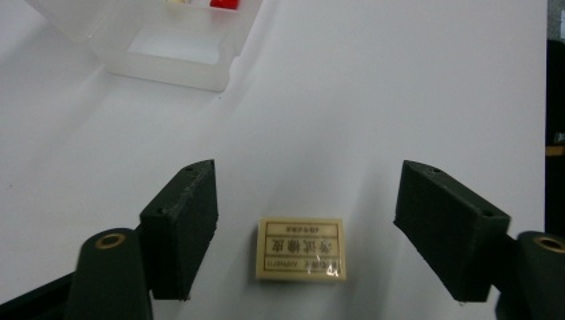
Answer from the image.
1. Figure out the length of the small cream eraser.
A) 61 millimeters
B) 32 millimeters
B)
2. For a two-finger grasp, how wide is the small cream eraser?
22 millimeters.
